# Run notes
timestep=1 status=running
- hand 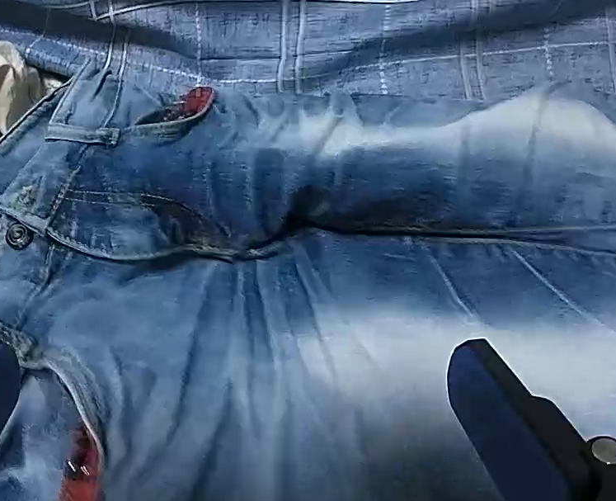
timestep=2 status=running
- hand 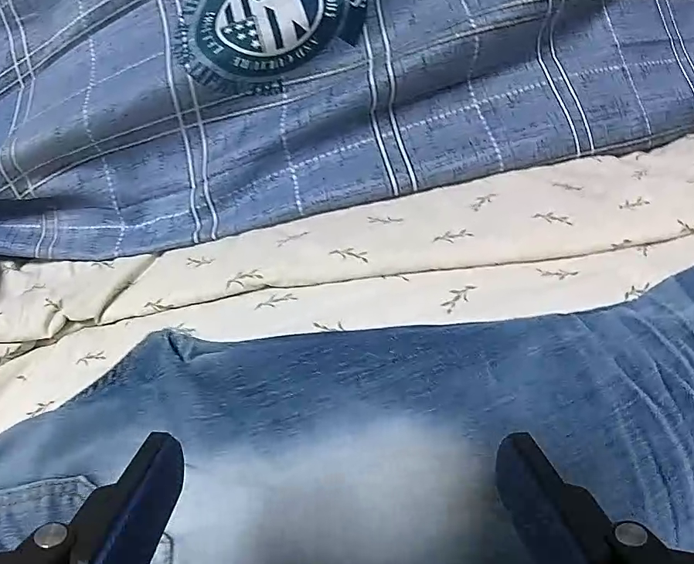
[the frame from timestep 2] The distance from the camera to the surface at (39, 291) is 0.341 m.
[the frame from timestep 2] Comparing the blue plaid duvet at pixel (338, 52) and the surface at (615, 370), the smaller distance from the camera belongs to the surface at (615, 370).
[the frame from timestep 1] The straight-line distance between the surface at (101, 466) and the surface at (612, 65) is 0.486 m.
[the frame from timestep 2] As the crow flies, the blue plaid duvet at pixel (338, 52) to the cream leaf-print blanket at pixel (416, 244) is 0.175 m.
